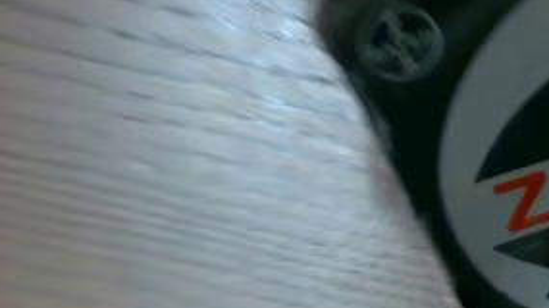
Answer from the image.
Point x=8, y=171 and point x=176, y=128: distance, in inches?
Roughly 1.3 in.

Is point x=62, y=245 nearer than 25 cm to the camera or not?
yes

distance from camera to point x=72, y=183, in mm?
It's roughly 112 mm from the lens.

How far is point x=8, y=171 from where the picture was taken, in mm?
The depth is 113 mm.

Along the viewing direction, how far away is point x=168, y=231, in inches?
I'd estimate 4.5 in.

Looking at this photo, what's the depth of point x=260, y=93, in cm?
Estimated at 9.3 cm.

